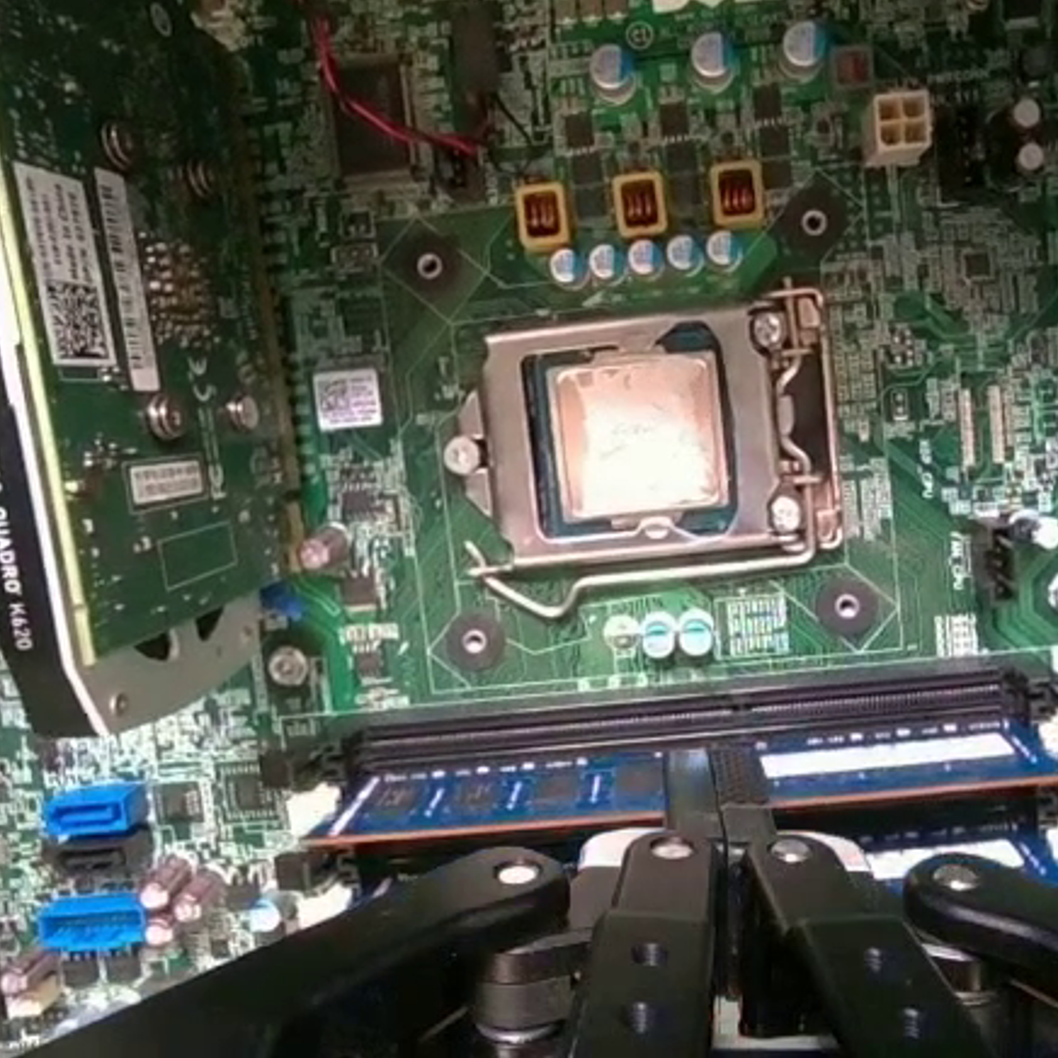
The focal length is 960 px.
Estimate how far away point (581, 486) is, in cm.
18.6
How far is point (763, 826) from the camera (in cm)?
14.0
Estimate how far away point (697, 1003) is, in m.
0.081
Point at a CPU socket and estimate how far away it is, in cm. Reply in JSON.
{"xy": [644, 450], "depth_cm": 18.4}
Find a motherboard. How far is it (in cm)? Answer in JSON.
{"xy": [559, 292], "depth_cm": 18.5}
